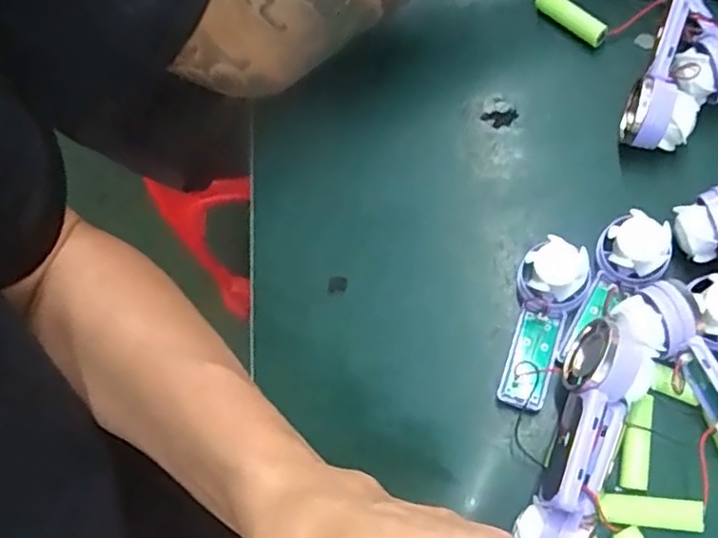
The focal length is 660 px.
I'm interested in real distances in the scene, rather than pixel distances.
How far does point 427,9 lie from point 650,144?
194 millimetres

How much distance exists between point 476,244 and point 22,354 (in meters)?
0.23

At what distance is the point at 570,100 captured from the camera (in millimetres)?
412

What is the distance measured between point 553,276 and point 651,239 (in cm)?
5.6

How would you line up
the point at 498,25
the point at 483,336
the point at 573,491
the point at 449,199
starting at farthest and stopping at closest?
1. the point at 498,25
2. the point at 449,199
3. the point at 483,336
4. the point at 573,491

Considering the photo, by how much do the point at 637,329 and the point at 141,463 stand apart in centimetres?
27.0

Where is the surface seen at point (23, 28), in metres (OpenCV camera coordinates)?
(-0.167, -0.121, 0.375)

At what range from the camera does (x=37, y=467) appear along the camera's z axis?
314 millimetres

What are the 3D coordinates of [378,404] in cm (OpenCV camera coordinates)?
(1.2, 7.6, 36.5)

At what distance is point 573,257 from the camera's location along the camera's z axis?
338 millimetres

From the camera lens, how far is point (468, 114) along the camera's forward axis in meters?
0.43

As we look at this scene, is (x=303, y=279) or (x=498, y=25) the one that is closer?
(x=303, y=279)

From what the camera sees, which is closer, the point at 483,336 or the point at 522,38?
the point at 483,336

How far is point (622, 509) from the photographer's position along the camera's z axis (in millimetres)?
303

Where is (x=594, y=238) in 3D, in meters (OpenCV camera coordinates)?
(0.137, -0.018, 0.368)

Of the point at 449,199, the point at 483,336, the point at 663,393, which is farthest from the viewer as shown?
the point at 449,199

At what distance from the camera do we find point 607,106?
0.40 metres

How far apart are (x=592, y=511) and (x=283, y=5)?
309mm

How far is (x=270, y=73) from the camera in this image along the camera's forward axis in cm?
39.9

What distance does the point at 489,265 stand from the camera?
385 mm

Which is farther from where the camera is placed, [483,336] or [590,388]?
[483,336]

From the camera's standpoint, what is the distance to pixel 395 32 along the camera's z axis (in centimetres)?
48.1

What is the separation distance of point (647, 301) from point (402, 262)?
0.469 feet
